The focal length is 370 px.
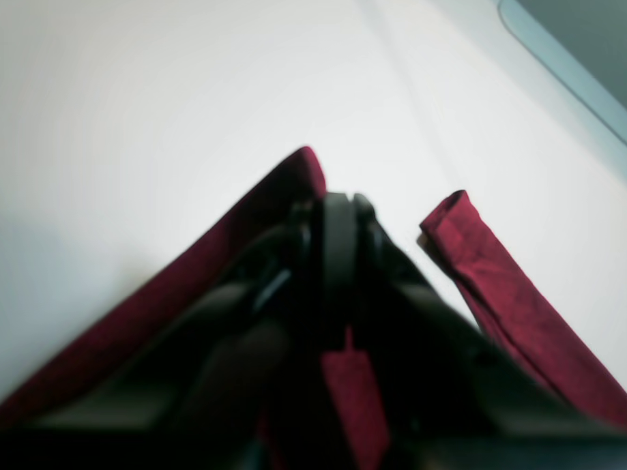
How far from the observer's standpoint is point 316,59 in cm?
26.2

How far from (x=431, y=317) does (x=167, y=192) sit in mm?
150

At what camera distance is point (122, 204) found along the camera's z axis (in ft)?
0.564

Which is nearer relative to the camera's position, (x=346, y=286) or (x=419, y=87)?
(x=346, y=286)

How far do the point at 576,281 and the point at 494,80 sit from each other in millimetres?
197

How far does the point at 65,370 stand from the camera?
0.455ft

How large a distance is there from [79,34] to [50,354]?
164mm

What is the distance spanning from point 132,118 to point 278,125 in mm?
79

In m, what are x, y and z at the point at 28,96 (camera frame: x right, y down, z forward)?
(-0.132, -0.064, 0.176)

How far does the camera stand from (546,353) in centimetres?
24.0

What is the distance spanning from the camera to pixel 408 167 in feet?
0.837

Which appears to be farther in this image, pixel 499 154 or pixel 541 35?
pixel 541 35

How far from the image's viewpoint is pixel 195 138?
0.200 meters

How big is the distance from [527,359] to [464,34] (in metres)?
0.305

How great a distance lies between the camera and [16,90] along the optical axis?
0.574ft

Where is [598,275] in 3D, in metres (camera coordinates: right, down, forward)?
(0.238, 0.034, 0.300)

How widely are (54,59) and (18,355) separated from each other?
14.3 centimetres

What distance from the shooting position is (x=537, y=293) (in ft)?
0.838

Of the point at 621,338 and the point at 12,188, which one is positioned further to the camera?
the point at 621,338

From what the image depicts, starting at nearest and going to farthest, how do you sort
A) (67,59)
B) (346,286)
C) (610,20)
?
(346,286)
(67,59)
(610,20)

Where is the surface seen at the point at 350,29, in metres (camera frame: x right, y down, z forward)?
(0.029, -0.160, 0.290)

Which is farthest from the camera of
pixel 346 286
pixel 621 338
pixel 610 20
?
pixel 610 20

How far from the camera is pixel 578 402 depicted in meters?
0.236
